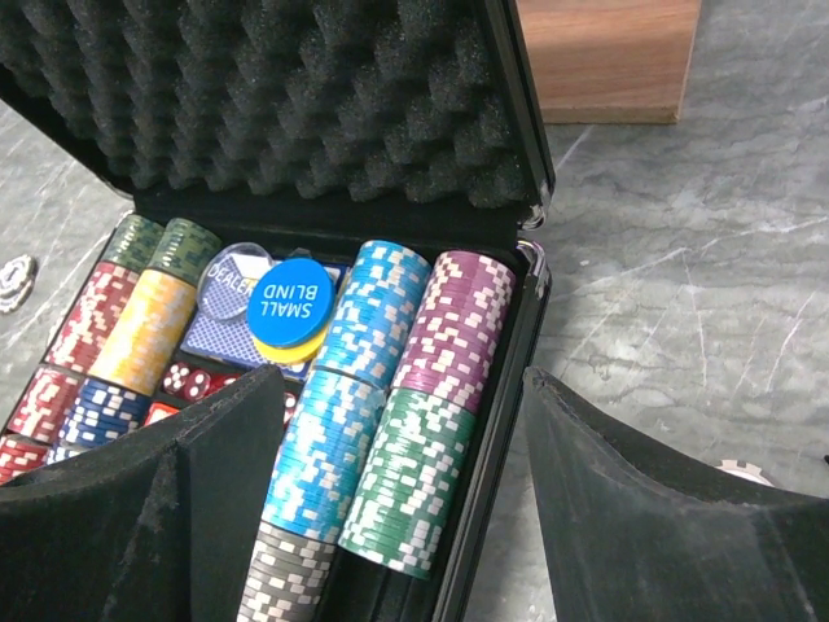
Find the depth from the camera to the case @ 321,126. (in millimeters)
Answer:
Close to 261 millimeters.
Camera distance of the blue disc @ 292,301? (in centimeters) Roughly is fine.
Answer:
Roughly 29 centimeters.
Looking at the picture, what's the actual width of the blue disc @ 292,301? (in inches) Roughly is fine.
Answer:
Looks like 2 inches.
